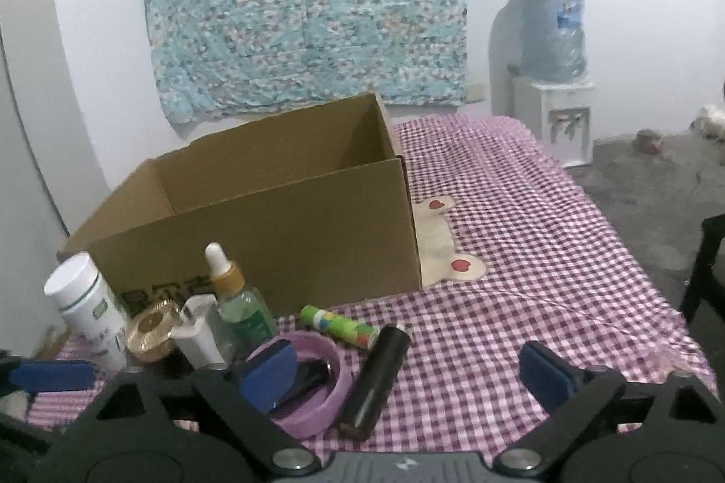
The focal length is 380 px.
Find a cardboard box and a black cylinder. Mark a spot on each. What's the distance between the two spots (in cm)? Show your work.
Cardboard box: at (302, 196), depth ~ 26.4 cm
Black cylinder: at (365, 404), depth ~ 23.1 cm
Offset in the image plane ~ 14.5 cm
Depth offset = 26.4 - 23.1 = 3.3 cm
Total distance = sqrt(offset in the image plane**2 + depth offset**2) = sqrt(14.5**2 + 3.3**2) = 14.9 cm
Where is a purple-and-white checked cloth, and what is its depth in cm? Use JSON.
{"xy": [563, 285], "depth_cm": 31.0}
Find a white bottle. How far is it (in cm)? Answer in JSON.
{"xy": [89, 308], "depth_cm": 24.0}
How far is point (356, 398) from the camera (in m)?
0.234
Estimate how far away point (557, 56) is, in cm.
124.1
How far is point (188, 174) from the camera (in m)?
0.452
